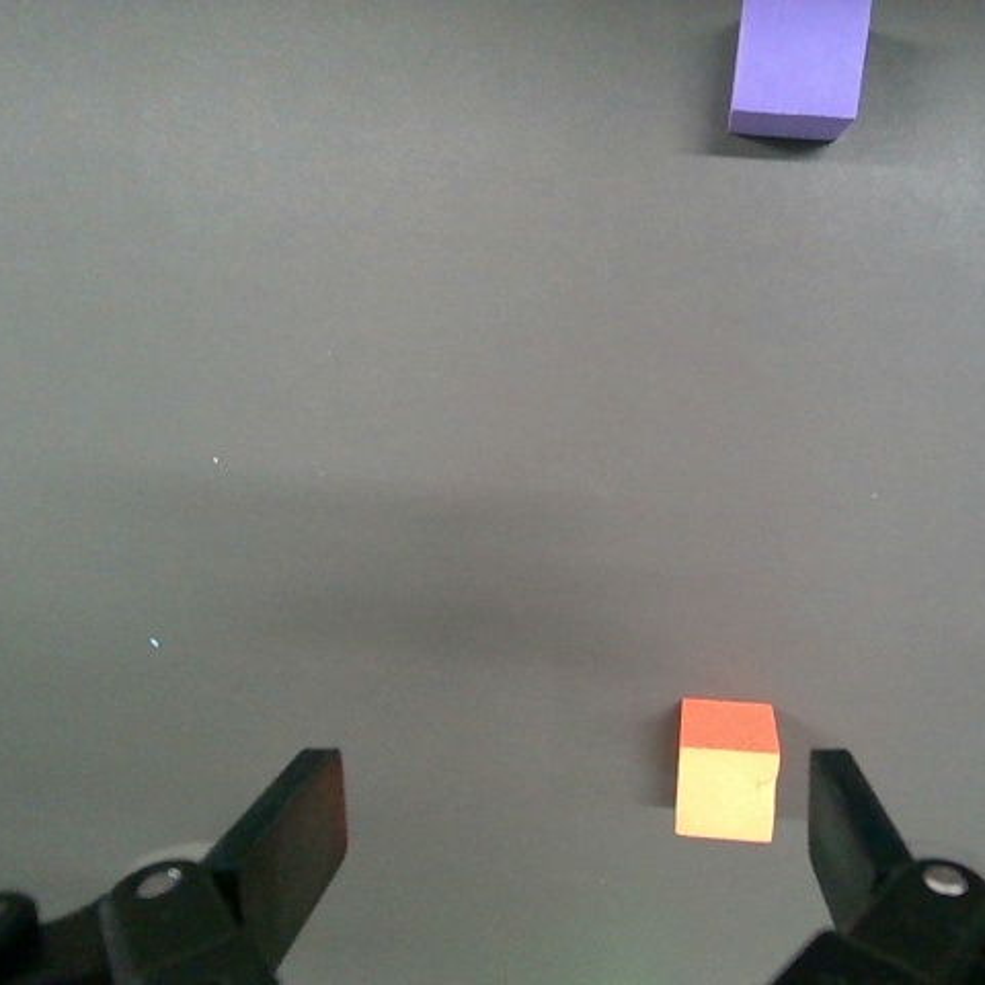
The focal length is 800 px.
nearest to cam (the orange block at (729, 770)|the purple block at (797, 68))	The purple block.
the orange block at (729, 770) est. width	5.9 centimeters.
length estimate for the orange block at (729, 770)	8.5 centimeters.
